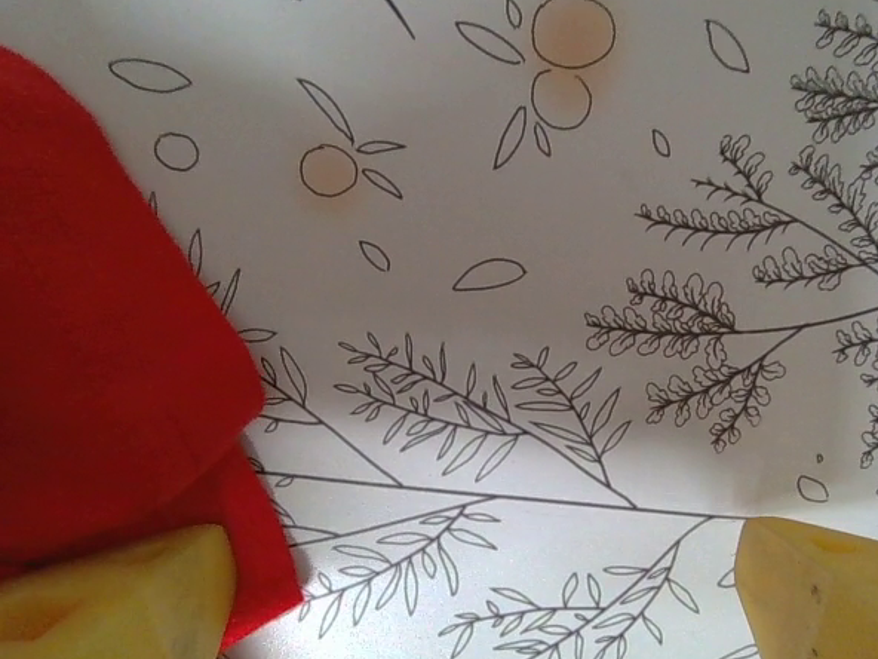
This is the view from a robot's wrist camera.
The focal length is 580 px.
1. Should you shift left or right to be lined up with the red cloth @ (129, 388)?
Left.
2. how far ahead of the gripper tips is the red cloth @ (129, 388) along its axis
0.6 centimeters.
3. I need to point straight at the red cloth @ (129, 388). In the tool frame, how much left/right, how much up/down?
5.4 centimeters left, 2.7 centimeters up.
